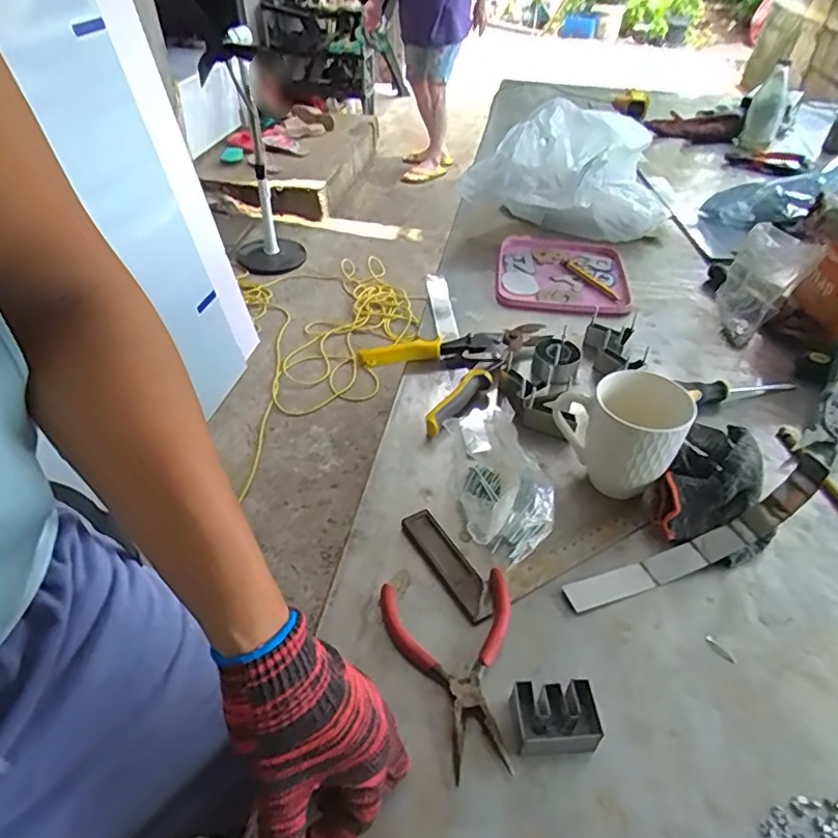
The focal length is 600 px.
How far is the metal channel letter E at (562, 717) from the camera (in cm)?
40.7
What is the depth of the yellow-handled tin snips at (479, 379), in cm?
71.4
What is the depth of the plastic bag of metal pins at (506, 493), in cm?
54.2
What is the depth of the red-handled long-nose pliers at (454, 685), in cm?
43.9
